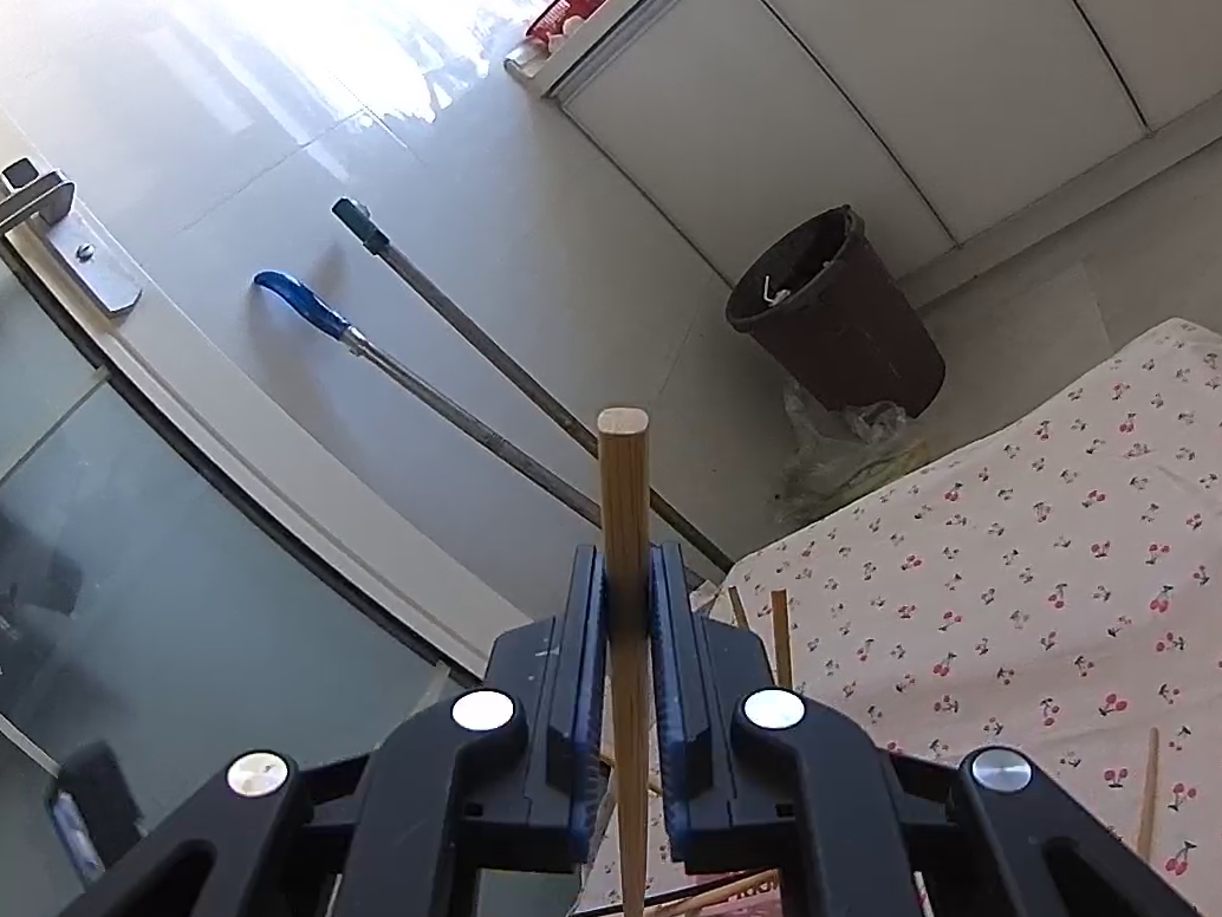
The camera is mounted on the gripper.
(1) Which of these is closer to the viewer: the brown bin at <844, 330> or the cloth at <1185, 548>?
A: the cloth
B: the brown bin
Solution: A
(2) Could you tell me the width of the brown bin at <844, 330>?
A: 21.5cm
B: 13.7cm
Solution: A
